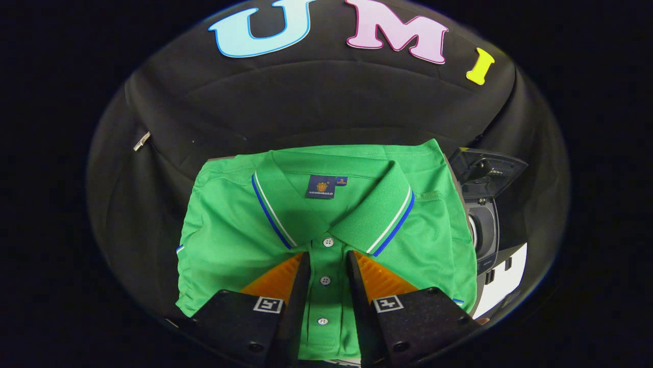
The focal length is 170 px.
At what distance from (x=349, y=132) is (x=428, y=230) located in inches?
25.44

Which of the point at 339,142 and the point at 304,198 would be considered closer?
the point at 304,198

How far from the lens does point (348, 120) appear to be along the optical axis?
2.089 ft

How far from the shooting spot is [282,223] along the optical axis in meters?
0.164

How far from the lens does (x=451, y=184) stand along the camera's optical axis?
18.5cm

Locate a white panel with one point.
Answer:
[502, 286]

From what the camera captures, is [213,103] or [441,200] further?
[213,103]

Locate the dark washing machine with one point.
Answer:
[487,230]

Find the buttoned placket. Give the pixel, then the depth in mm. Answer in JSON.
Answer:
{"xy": [324, 280], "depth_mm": 132}

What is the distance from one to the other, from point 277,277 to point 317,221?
78 mm

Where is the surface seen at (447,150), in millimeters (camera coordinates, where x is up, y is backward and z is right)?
(297, -844, 748)

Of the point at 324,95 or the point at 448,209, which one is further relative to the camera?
the point at 324,95

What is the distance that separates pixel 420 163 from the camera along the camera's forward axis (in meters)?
0.205

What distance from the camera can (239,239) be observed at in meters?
0.159

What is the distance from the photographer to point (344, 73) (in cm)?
42.3

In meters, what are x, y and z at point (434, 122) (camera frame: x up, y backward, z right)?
(0.385, -0.639, 0.515)

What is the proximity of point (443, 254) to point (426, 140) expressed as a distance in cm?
83.7

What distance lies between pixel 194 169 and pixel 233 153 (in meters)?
0.303

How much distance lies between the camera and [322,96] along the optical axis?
0.512 m

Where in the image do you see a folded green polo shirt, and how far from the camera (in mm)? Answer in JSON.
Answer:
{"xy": [230, 230], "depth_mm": 164}

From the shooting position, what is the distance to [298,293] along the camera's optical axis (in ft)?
0.264
